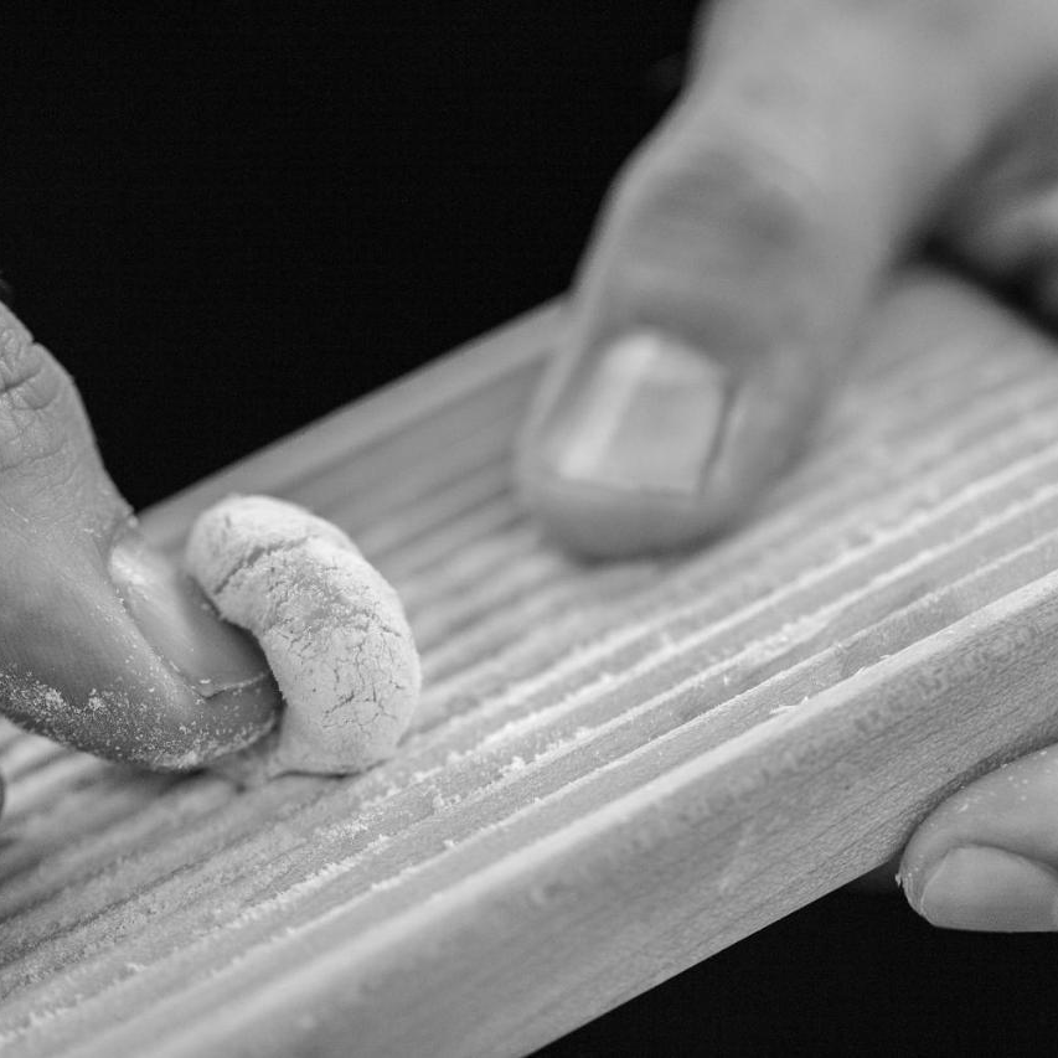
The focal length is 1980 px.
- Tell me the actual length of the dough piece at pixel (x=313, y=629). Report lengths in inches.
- That's around 1.0 inches.
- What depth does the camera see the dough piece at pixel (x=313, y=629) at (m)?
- The camera is 0.162 meters from the dough piece at pixel (x=313, y=629).
